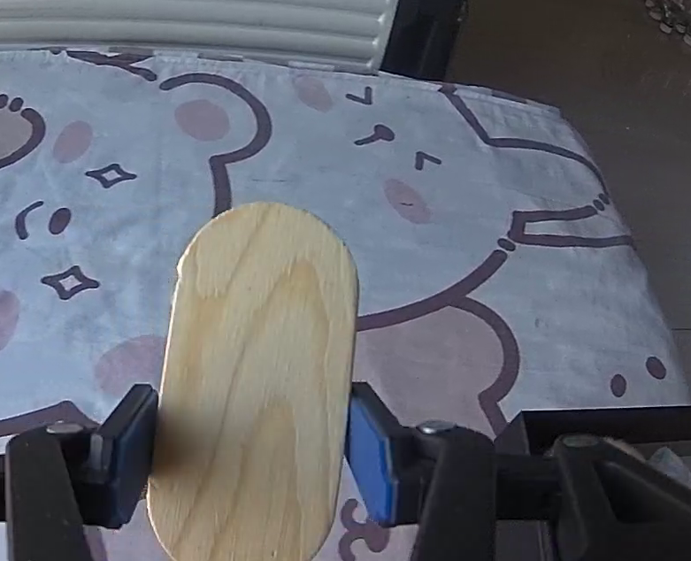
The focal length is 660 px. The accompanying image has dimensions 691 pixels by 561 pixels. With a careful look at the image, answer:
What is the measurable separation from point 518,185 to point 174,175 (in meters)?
0.28

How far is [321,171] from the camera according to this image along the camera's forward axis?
507mm

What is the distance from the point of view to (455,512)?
0.08 meters

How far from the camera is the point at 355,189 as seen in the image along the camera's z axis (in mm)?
501

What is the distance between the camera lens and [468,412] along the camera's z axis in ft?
1.31

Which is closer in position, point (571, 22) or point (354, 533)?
point (354, 533)

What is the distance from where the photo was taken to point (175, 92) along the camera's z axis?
52.8cm

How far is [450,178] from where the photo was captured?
0.53 metres

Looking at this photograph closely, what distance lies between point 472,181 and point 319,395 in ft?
1.39

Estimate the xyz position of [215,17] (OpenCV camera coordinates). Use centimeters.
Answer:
(-10.9, -23.0, 54.1)

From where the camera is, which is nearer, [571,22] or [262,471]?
[262,471]

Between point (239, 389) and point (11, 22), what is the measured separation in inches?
20.75

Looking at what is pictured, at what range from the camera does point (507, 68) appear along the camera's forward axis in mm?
1025

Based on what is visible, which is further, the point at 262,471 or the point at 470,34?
the point at 470,34

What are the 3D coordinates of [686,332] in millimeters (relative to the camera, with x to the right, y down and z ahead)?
(424, 66, 747)

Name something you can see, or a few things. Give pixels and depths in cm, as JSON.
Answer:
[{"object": "cartoon-print tabletop", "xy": [6, 220], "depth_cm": 41.8}]

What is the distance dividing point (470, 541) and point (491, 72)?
1.02 meters

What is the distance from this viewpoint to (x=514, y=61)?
1043 mm
